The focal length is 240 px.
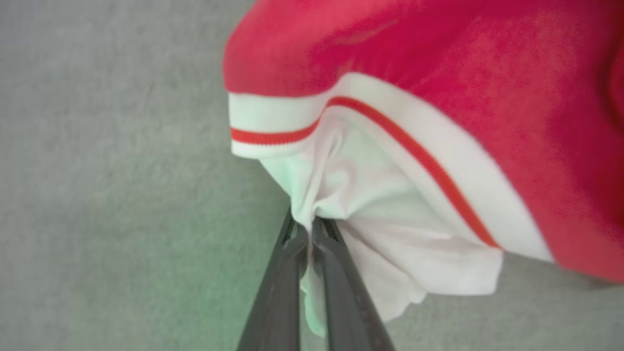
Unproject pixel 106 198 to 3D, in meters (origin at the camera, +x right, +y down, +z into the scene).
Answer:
(-0.093, 0.013, 0.107)

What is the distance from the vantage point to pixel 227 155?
9.8 cm

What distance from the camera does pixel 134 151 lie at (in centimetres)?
10.4

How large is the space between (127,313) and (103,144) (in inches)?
3.18

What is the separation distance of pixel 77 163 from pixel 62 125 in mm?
21

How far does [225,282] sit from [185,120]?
0.07 metres

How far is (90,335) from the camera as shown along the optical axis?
115mm

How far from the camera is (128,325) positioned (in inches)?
4.38

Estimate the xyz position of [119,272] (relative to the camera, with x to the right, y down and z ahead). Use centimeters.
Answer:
(-8.9, 4.8, 10.8)

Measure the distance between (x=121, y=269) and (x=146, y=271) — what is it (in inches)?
0.53

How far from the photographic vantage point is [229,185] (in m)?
0.10

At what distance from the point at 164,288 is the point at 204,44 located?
0.356 feet

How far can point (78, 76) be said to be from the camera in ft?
0.35

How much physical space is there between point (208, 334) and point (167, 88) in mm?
111

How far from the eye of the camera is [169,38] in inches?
3.97

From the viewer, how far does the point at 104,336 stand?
11.4 cm

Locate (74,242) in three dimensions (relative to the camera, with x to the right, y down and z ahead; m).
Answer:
(-0.114, 0.035, 0.111)

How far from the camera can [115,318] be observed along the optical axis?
0.11m
